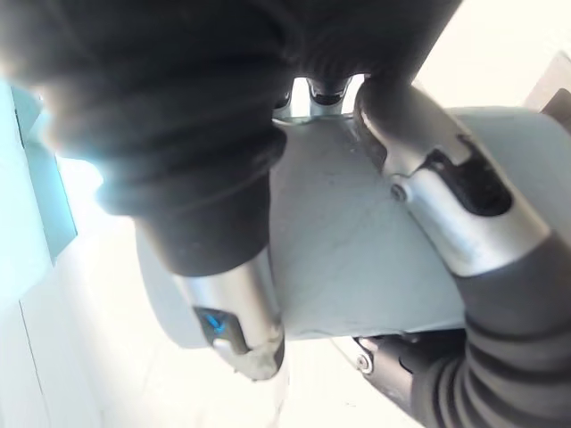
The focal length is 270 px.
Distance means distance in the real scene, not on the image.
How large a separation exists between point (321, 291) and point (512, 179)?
7.3cm

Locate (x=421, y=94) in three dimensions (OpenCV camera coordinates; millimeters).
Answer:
(40, -37, 76)

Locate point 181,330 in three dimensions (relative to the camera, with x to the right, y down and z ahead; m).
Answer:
(-0.034, 0.037, 0.094)

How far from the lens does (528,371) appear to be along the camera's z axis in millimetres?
65

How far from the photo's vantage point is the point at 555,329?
0.061 m

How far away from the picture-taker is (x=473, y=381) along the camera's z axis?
0.077 m

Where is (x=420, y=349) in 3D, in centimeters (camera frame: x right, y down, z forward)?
(5.3, 4.7, 10.1)

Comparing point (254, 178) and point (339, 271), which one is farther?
point (339, 271)

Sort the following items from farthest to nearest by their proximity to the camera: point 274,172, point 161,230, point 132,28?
1. point 274,172
2. point 161,230
3. point 132,28

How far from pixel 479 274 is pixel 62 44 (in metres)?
0.099

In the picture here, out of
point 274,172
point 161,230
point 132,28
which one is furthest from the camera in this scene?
point 274,172

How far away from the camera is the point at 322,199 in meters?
0.090

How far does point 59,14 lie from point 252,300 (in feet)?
0.217

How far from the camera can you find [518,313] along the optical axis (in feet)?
0.212

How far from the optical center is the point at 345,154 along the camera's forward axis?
0.091 metres

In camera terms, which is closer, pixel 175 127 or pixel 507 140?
pixel 175 127

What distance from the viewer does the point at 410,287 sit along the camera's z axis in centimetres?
9.0

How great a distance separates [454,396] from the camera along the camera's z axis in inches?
3.24

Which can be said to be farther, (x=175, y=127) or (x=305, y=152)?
(x=305, y=152)

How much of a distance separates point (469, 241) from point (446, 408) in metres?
0.056

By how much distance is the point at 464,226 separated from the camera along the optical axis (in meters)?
0.069

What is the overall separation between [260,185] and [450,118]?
0.179ft

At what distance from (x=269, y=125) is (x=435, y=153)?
44mm
